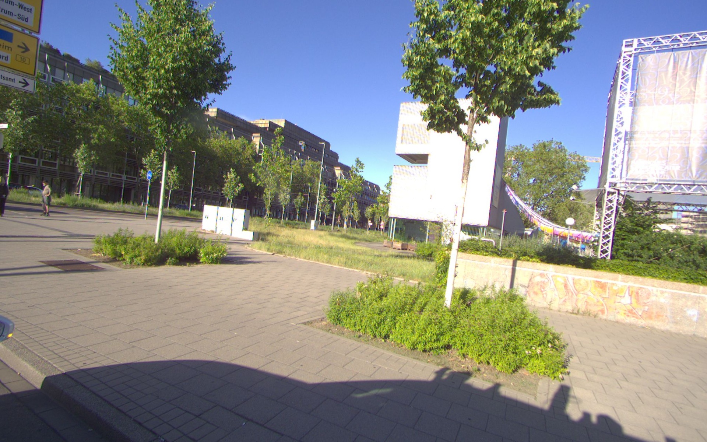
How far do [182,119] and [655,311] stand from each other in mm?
11064

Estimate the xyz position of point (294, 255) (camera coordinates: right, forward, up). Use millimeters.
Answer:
(-1973, 11859, -762)

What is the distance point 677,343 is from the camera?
6.12 m

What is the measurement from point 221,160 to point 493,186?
191 ft

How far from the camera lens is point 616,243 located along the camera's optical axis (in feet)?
46.1

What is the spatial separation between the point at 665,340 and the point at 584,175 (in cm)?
7677

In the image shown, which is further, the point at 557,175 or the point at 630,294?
the point at 557,175

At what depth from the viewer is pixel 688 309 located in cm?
681

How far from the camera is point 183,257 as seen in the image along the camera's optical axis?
8.45m

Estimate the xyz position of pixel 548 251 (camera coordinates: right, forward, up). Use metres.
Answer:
(7.74, 14.51, -0.80)

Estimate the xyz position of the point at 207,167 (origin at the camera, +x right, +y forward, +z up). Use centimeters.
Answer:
(-2828, 6979, 1169)

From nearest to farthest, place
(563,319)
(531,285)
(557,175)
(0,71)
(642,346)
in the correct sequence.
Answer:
(642,346), (563,319), (531,285), (0,71), (557,175)

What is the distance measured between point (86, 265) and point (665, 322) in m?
11.2

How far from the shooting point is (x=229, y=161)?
78857 mm

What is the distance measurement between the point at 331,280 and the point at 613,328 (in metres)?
5.56

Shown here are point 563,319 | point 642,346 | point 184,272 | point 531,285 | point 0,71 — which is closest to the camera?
point 642,346

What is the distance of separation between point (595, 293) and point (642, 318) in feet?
2.84

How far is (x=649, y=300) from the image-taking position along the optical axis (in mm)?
7121

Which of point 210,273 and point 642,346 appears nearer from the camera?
point 642,346

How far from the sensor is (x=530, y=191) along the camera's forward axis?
66.6 meters

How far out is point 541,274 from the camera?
803cm

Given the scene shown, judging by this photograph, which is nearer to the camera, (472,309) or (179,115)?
(472,309)

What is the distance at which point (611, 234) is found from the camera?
14188 millimetres
